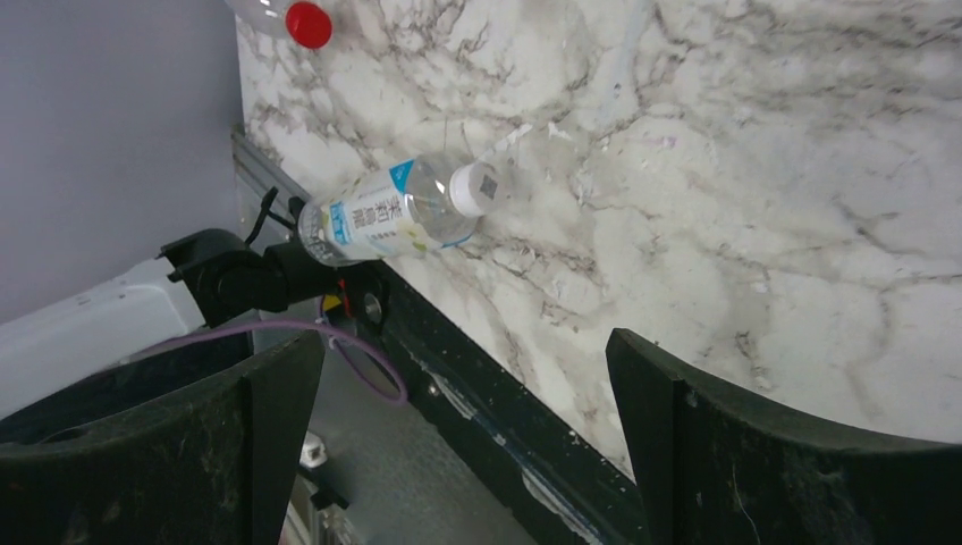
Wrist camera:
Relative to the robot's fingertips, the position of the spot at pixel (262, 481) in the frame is lower.
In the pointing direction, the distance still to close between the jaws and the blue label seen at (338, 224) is 18 cm.
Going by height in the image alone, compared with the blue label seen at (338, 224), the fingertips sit lower.
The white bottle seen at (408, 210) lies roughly 16 cm from the fingertips.
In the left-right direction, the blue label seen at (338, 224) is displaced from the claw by 10 cm to the left.
